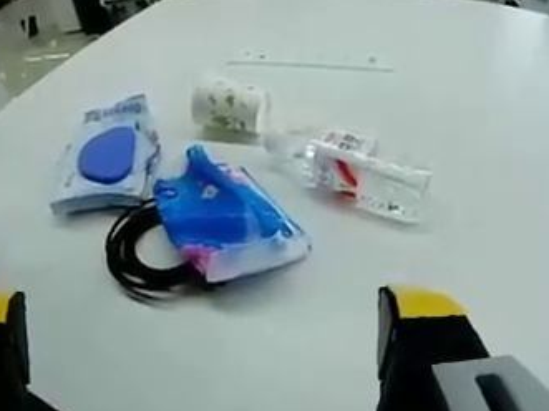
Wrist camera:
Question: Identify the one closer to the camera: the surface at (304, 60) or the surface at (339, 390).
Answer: the surface at (339, 390)

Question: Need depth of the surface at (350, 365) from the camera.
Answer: approximately 9 inches

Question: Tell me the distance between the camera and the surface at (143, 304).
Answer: approximately 10 inches

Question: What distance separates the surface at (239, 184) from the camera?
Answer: approximately 11 inches

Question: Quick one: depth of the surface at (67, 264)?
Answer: approximately 11 inches

